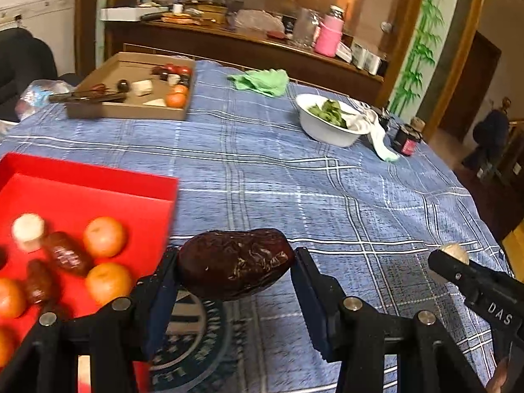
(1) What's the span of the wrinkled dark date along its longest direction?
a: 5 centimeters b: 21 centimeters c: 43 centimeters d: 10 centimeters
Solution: a
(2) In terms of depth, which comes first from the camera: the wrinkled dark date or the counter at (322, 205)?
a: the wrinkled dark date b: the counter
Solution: a
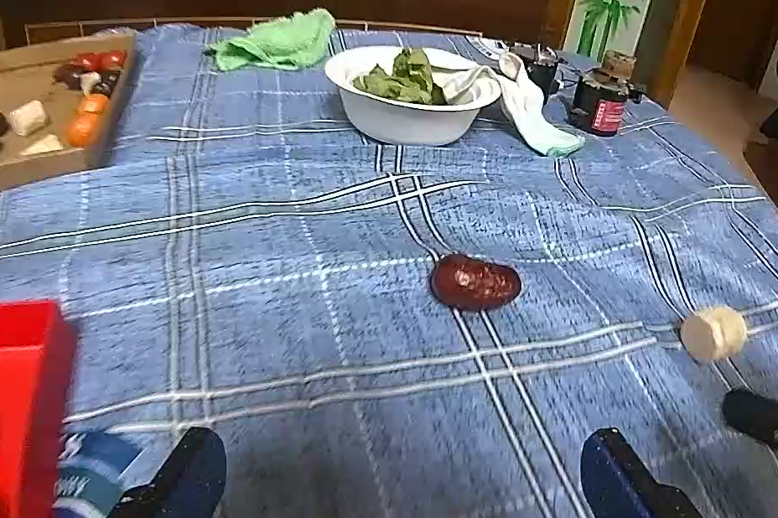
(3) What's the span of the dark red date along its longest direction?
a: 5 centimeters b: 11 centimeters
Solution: a
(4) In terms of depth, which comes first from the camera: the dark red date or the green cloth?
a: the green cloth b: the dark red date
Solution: b
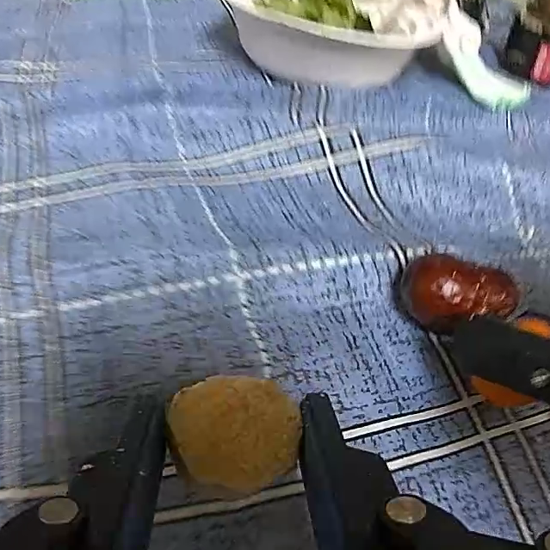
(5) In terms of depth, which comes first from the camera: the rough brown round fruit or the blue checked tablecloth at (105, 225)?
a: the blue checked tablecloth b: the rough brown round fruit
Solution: b
